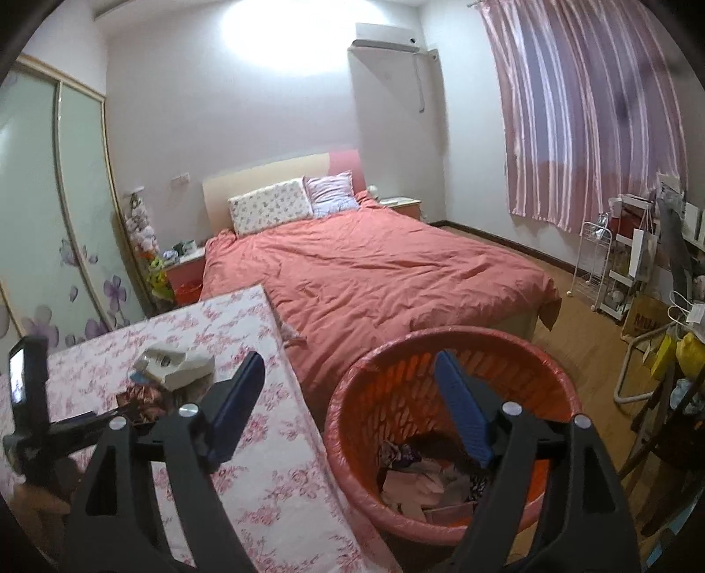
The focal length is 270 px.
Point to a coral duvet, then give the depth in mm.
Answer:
[375, 273], 1134 mm

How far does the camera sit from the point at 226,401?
3.24 inches

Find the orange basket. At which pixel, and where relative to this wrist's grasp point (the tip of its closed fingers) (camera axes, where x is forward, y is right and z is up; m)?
(547, 379), offset (0.116, 0.231, -0.072)

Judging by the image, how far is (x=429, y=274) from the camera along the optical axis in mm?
1000

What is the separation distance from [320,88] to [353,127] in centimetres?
51.2

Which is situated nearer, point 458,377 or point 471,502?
point 458,377

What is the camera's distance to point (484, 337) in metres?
0.32

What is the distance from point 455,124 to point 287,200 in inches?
78.51

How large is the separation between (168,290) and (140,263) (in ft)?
1.32

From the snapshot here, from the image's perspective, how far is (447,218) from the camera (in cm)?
307.9

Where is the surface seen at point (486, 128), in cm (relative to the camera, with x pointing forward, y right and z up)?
(206.6, 132.4, 155.1)

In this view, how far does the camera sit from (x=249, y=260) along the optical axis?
59.66 inches

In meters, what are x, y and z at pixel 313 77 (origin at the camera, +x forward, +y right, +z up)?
(1.963, -0.353, 1.971)

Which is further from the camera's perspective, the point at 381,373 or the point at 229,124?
the point at 229,124

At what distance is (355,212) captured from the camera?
213.0 cm

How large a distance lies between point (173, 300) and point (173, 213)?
0.77 m

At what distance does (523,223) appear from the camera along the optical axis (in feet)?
6.86

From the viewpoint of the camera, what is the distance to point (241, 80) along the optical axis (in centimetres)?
174.1

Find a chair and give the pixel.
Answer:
(661, 397)
